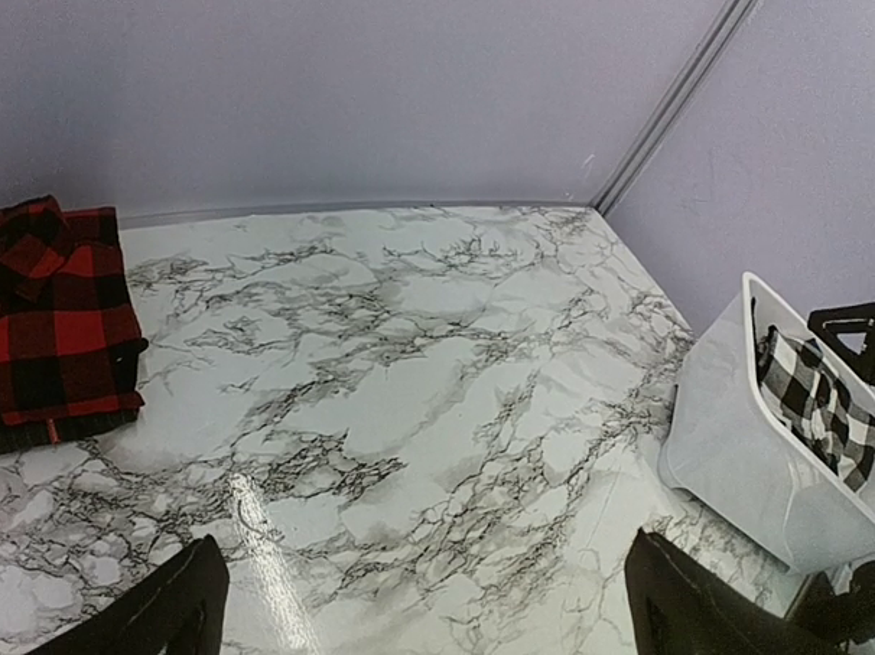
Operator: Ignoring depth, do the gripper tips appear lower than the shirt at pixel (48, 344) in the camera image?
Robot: Yes.
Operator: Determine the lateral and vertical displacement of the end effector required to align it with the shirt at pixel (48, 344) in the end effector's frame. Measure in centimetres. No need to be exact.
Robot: 27cm left, 5cm down.
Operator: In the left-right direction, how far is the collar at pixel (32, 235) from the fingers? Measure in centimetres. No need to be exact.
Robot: 32cm left.
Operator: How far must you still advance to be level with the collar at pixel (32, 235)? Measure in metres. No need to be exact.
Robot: Around 0.25m.
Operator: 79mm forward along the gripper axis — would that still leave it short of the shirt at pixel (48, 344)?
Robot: Yes.
